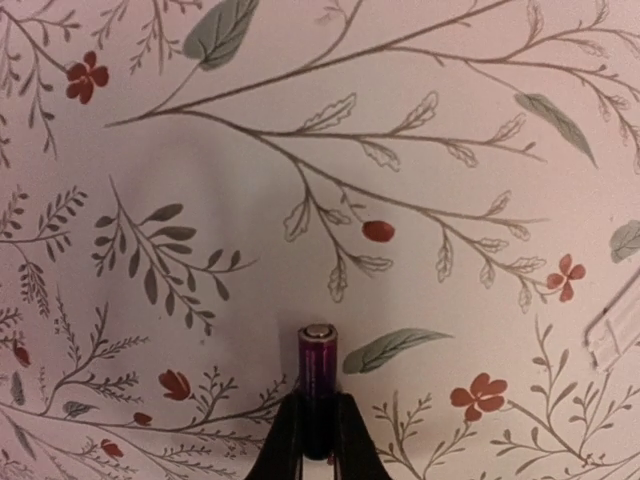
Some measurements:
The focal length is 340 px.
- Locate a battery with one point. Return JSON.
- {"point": [316, 362]}
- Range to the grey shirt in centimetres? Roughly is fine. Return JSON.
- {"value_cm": null}
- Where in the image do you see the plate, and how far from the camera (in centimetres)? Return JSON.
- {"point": null, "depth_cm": null}
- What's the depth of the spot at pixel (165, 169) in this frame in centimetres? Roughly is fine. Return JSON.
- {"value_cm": 9}
